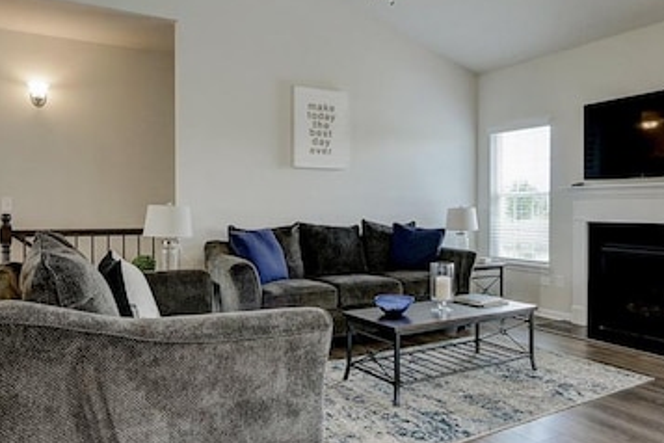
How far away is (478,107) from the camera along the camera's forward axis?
21.4 feet

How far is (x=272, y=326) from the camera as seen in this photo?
2043 millimetres

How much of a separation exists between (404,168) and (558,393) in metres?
3.29

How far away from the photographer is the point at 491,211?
21.1ft

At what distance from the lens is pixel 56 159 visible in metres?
5.63

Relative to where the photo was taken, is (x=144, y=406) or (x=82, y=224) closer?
(x=144, y=406)

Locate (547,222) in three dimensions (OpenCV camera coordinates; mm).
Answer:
(2247, 10, 5644)

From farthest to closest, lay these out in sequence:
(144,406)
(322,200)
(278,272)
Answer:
(322,200) > (278,272) > (144,406)

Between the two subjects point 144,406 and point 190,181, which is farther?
point 190,181

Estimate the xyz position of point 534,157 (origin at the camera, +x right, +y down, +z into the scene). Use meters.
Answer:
(2.18, -0.69, 5.85)

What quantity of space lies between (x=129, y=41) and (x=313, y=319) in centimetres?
450

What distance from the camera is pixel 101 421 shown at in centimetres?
185

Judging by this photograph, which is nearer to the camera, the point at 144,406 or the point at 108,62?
the point at 144,406

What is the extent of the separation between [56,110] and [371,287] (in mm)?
3343

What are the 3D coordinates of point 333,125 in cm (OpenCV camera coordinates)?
(5, -95, 569)

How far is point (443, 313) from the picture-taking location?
3.61m

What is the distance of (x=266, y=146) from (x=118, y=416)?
379cm

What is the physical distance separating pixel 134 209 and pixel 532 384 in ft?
13.8

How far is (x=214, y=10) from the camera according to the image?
517cm

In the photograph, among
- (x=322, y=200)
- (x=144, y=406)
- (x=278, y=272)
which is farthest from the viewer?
(x=322, y=200)

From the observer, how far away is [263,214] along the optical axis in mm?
5411

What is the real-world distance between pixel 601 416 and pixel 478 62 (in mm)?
4309

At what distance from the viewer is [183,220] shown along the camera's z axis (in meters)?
4.57
